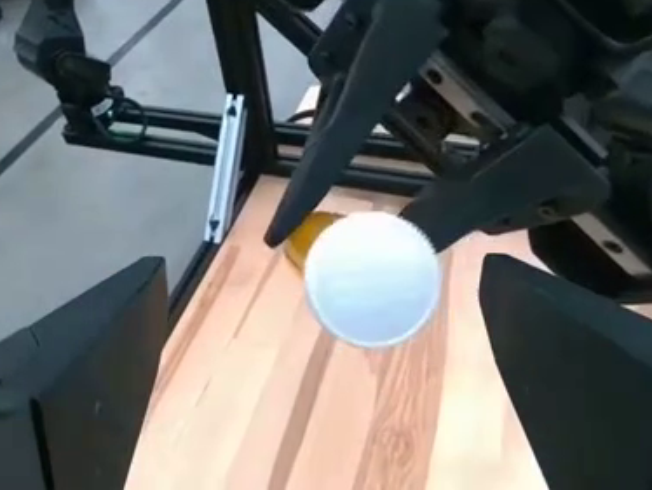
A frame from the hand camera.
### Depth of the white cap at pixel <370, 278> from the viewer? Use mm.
112 mm

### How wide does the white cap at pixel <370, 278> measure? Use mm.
27 mm

